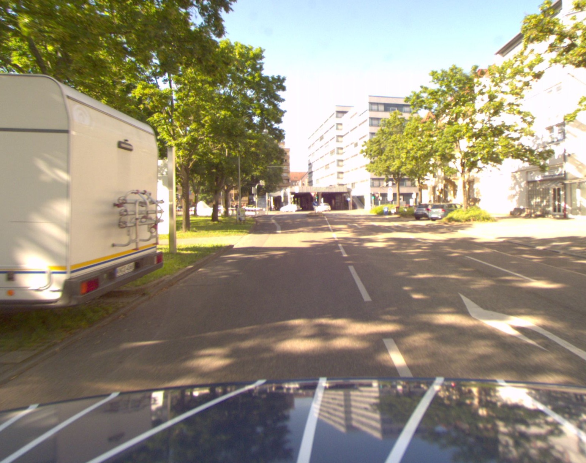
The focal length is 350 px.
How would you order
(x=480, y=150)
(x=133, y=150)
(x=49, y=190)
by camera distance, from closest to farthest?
(x=49, y=190), (x=133, y=150), (x=480, y=150)

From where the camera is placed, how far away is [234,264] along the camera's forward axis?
10144 millimetres

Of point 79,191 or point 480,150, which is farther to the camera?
point 480,150

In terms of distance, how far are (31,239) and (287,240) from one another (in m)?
12.5

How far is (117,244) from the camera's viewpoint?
4982mm

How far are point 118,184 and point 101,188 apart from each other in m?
0.40

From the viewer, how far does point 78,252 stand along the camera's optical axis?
13.8 ft

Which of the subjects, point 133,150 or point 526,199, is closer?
point 133,150

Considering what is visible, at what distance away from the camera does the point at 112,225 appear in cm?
486

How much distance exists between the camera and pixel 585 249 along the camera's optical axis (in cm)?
1093

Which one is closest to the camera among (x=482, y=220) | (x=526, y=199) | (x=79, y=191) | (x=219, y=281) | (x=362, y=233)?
(x=79, y=191)

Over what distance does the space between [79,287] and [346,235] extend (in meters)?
13.9

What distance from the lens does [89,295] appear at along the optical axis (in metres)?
4.27

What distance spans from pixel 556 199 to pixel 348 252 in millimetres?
22102

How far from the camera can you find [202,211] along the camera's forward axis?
170ft

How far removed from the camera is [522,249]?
11.9 meters

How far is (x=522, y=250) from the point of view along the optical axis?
11.6m

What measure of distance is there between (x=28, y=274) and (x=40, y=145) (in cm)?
134

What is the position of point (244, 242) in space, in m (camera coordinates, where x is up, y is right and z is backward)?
(-0.43, -2.08, -16.00)

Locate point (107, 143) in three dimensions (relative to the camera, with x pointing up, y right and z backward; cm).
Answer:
(115, -236, -465)

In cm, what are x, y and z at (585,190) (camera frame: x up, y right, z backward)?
(283, 2025, -2188)

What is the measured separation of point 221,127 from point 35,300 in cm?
1465

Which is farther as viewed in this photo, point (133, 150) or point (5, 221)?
point (133, 150)
